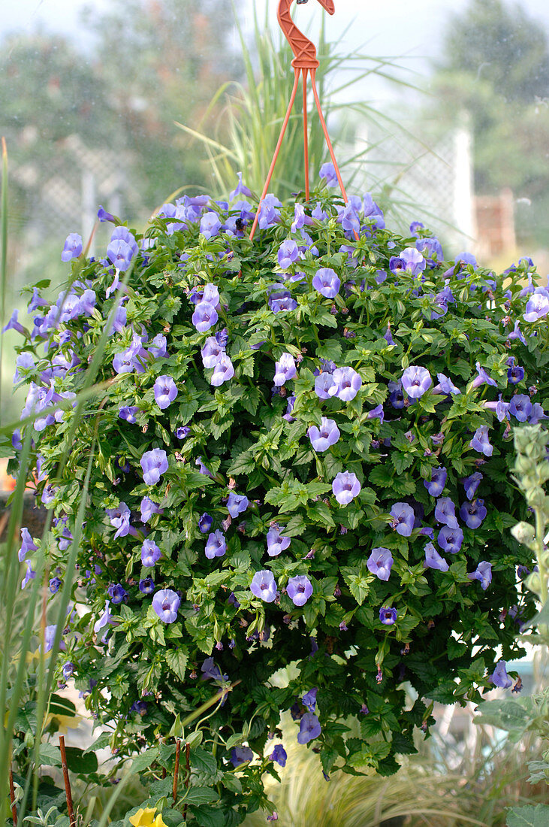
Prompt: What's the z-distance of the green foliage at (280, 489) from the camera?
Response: Around 44.3 in.

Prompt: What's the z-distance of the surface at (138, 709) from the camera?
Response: Around 48.3 in.

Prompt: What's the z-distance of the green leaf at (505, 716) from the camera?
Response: Around 40.1 in.

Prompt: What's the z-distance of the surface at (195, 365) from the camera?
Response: Around 46.7 in.

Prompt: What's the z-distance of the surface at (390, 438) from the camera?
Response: Around 45.7 in.

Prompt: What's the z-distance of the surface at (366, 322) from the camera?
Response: Around 48.0 in.

